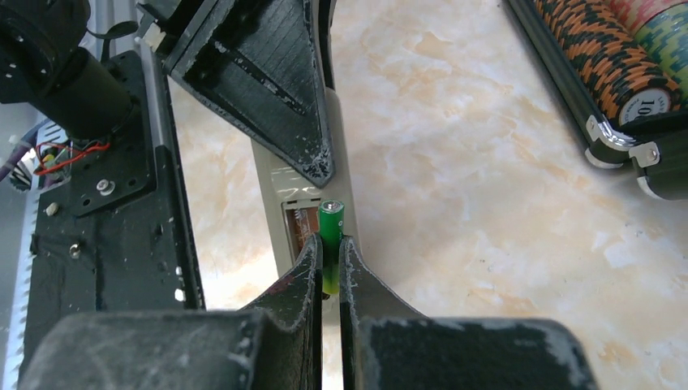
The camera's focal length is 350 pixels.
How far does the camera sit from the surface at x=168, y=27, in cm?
13.9 cm
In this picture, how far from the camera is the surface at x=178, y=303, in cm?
23.6 cm
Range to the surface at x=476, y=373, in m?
0.031 m
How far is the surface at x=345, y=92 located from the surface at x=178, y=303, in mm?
210 mm
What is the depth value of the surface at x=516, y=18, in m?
0.294 m
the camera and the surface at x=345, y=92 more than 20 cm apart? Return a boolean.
true
